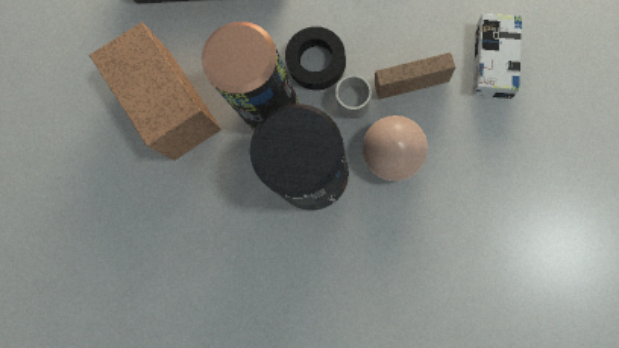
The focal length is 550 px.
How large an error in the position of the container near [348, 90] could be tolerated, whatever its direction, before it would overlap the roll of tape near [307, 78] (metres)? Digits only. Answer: 0.010
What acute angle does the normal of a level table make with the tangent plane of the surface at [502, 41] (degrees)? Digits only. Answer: 90
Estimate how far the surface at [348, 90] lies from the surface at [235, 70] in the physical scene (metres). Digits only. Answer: 0.148
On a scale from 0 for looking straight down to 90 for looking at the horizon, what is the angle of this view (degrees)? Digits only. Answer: 11
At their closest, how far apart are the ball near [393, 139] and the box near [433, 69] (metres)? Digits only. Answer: 0.026
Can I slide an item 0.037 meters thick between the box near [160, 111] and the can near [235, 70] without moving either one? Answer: nope
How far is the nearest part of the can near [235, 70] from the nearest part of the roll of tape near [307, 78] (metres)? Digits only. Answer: 0.007
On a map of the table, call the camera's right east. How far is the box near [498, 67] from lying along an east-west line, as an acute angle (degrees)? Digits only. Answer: 84
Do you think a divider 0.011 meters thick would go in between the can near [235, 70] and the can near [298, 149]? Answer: yep
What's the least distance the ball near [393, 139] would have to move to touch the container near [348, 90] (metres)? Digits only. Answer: 0.017
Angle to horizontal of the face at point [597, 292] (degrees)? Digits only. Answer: 0
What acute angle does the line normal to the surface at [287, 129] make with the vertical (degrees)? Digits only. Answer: 0
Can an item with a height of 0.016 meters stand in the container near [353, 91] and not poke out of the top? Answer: yep
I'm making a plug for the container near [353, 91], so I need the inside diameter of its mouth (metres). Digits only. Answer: 0.028
